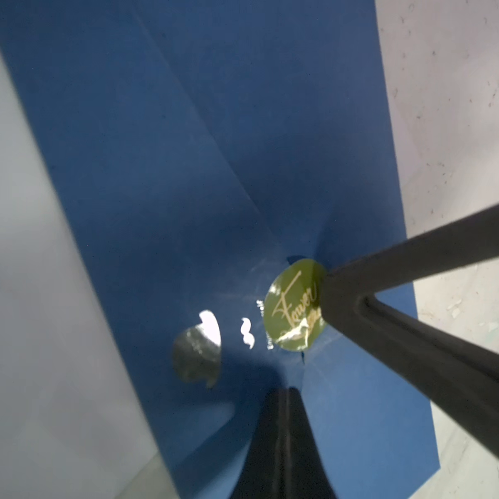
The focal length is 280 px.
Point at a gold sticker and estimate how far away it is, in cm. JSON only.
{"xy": [295, 306], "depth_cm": 9.7}
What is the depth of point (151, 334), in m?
0.079
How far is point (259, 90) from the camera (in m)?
0.084
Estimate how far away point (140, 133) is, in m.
0.071
